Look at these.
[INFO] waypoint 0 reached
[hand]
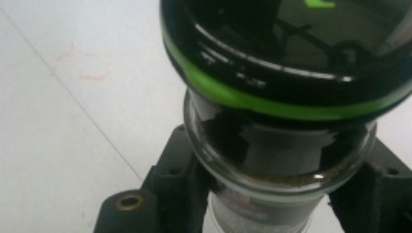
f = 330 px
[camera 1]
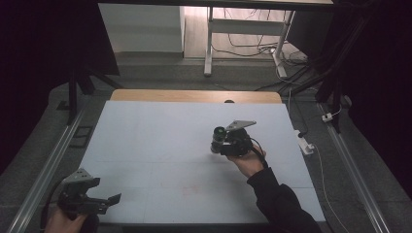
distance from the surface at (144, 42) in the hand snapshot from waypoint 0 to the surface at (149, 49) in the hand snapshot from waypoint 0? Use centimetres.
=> 1.0 centimeters.
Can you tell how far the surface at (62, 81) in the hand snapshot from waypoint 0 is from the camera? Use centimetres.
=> 25.4 centimeters.
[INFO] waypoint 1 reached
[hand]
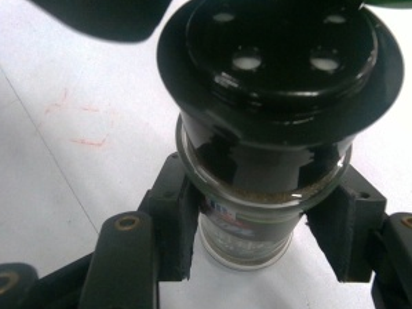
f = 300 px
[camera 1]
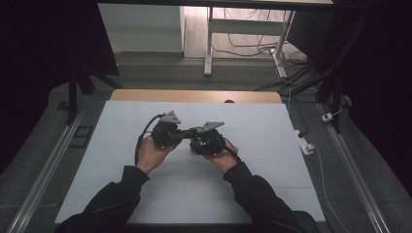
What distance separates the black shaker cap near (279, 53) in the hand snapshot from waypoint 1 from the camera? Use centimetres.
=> 4.1 centimeters.
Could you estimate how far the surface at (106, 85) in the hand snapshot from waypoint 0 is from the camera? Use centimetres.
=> 24.6 centimeters.
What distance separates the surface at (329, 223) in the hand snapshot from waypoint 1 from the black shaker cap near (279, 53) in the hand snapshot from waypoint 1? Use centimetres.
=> 5.5 centimeters.
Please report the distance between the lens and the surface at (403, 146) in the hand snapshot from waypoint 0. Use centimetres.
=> 18.6 centimeters.
